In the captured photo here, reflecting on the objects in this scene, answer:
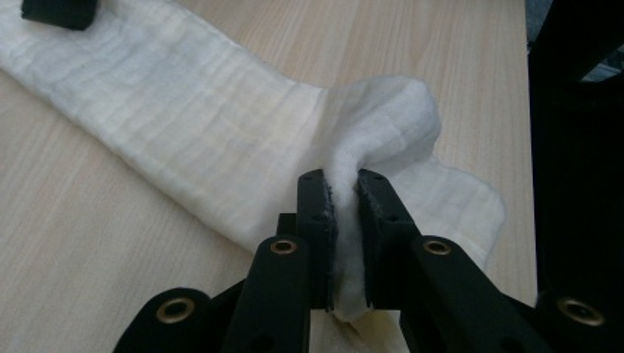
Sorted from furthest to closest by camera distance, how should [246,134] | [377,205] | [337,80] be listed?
[337,80], [246,134], [377,205]

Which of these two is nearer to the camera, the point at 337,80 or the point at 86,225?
the point at 86,225

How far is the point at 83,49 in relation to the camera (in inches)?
5.67

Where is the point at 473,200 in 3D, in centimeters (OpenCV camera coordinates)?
(6.2, 1.0, 12.1)

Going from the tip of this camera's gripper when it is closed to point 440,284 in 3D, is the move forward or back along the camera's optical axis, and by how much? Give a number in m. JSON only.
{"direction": "back", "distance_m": 0.053}

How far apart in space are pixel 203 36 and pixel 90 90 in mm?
57

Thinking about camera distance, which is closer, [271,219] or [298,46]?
[271,219]

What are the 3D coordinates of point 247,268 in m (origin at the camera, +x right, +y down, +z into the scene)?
(-0.022, 0.032, 0.110)

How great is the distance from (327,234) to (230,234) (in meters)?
0.039

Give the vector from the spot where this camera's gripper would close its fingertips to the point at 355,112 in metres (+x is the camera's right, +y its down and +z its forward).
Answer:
(0.008, -0.032, 0.017)

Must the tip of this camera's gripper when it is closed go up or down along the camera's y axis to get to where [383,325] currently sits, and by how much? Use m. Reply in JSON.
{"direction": "down", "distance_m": 0.037}

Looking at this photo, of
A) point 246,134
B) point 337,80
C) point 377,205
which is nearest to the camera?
point 377,205

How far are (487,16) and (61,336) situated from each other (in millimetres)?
269

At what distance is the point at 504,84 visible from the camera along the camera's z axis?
0.180 meters

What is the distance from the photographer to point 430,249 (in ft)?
0.232

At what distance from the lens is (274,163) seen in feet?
0.394

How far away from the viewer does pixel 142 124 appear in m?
0.120

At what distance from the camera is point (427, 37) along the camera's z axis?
0.187 metres

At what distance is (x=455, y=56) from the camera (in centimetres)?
18.4

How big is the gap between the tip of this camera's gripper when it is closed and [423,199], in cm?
3.4

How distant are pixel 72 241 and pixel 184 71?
0.083 metres

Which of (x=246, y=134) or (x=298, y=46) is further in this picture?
(x=298, y=46)

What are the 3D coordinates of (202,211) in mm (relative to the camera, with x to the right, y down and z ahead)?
(-36, 12, 105)

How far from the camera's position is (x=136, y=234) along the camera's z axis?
0.406 feet

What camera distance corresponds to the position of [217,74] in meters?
0.145

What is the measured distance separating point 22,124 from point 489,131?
219mm

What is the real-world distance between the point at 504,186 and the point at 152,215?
0.159 metres
